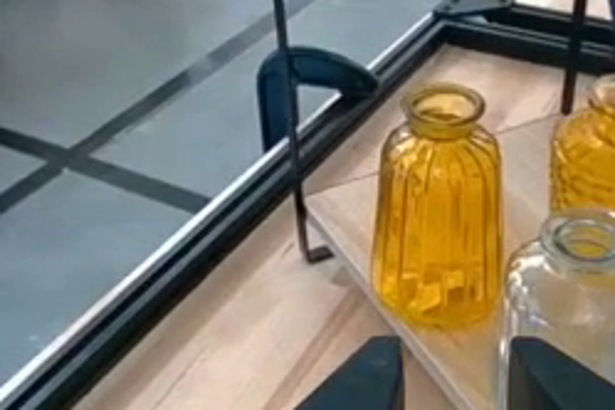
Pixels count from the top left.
Before the grasp: does the amber vase located at [440, 181] fit within a 4 in grip aperture? Return a boolean. Answer: true
Work out how far the amber vase located at [440, 181] is from the camera's viewpoint. No need to be exact. Answer: 14 in
Check the length of the amber vase located at [440, 181]. No need to be exact. Answer: 5 in
